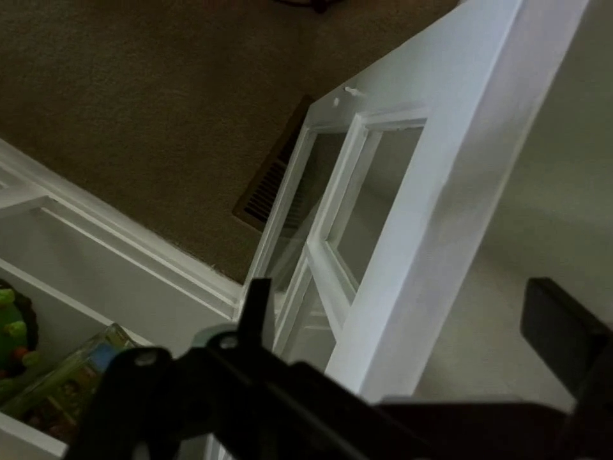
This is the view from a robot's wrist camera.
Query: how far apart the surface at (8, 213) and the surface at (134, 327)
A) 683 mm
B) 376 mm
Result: B
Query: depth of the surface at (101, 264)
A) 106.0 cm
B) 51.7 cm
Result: A
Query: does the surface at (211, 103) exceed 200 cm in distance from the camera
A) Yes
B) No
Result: B
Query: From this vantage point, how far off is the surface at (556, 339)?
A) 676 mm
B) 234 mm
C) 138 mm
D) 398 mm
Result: C
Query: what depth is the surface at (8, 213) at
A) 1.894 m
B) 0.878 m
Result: B
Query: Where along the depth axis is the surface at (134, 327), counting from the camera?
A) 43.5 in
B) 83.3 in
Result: A
